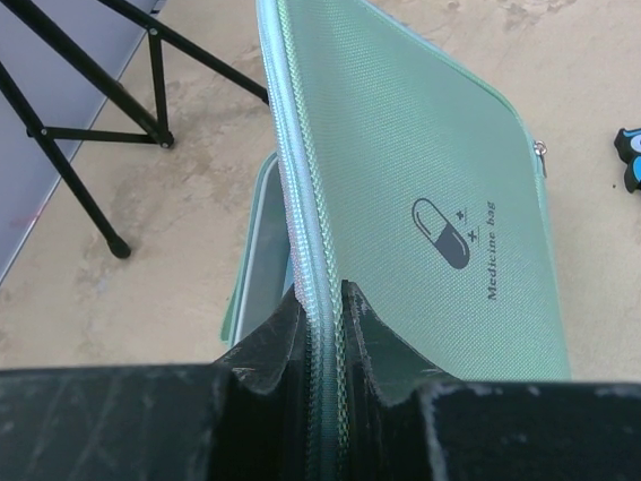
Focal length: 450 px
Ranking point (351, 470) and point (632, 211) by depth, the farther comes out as point (632, 211).
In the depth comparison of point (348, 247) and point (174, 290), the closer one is point (348, 247).
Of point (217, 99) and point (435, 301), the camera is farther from point (217, 99).
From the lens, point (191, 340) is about 17.3 inches away.
